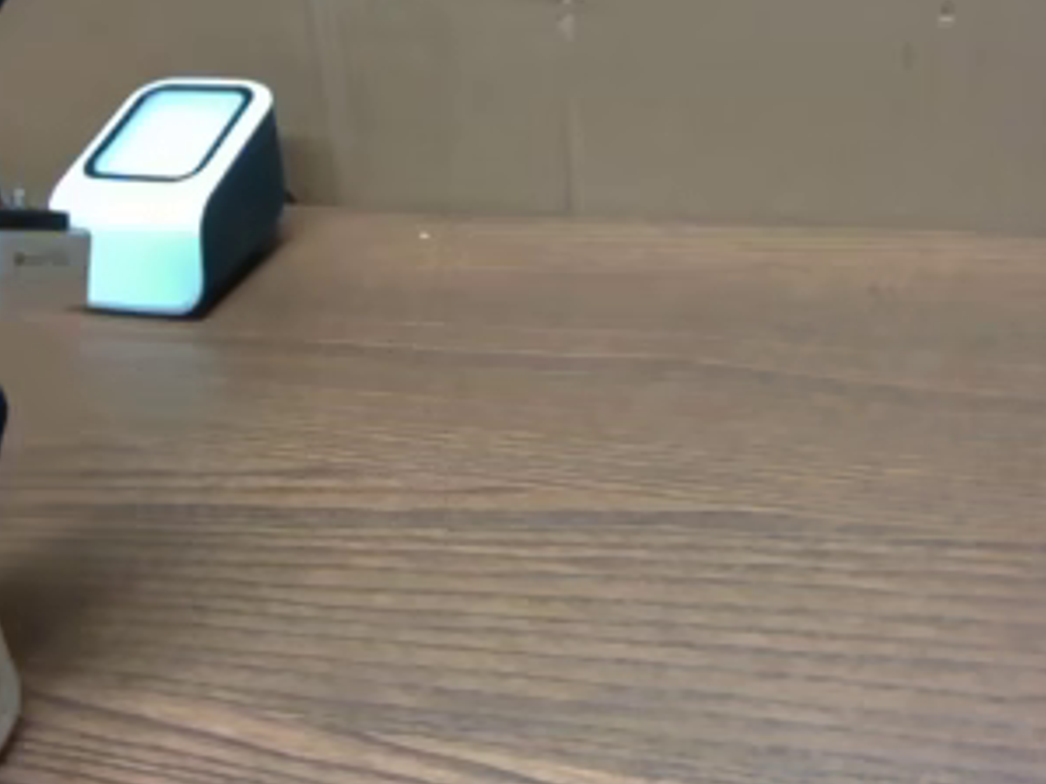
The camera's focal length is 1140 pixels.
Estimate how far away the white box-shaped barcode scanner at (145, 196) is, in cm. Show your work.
Real size ≈ 11.9 cm
Edge pixels: (54, 196), (285, 196)
Size in pixels = 285 − 54 = 231 px
Distance from the camera = focal length × real size / size in pixels = 1140 × 11.9 / 231 = 58.7 cm
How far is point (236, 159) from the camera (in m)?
0.573
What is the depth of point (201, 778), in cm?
31.5
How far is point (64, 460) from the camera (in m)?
0.464
